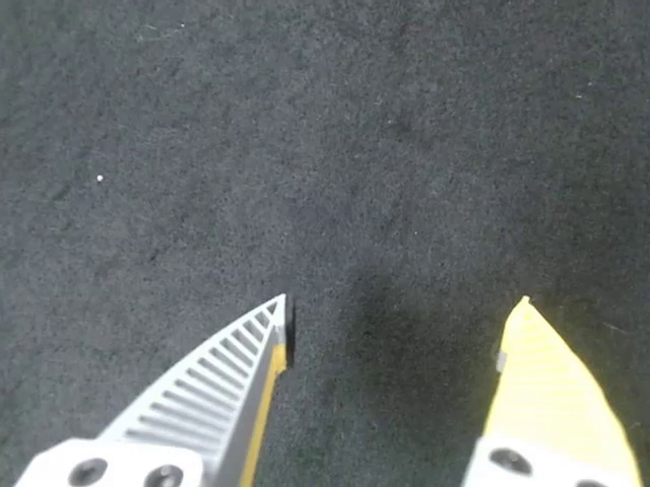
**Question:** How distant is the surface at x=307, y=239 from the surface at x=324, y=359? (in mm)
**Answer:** I get 42 mm.

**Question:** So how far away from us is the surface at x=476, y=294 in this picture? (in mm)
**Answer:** Somewhere near 161 mm.

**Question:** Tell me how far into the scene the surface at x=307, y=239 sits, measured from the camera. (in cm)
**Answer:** Looks like 16.4 cm.

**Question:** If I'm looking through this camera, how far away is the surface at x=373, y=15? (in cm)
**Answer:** I'd estimate 17.1 cm.

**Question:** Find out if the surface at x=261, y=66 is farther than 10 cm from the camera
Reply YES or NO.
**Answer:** YES

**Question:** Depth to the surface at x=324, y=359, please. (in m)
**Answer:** Roughly 0.160 m from the viewpoint.

